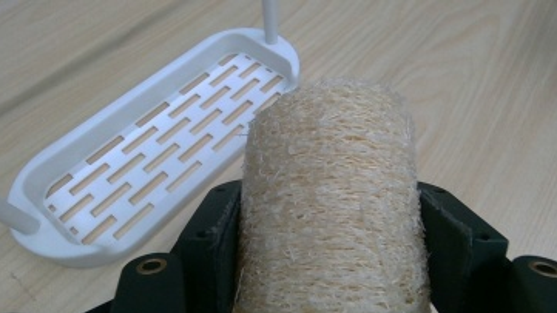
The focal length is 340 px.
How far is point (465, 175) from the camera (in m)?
0.178
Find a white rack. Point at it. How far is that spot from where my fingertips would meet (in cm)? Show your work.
Where the fingertips would meet: at (324, 207), depth ≈ 11.4 cm
White rack: at (39, 165), depth ≈ 15.8 cm
Forward = object depth - fingertip depth = 15.8 - 11.4 = 4.4 cm
Right of the fingertips ≈ -13.2 cm
Down from the fingertips ≈ -1.7 cm
Total distance = sqrt(forward^2 + right^2 + down^2) = sqrt(4.4^2 + (-13.2)^2 + (-1.7)^2) = 14.0 cm
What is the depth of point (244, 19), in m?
0.236
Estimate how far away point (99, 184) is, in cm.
16.9
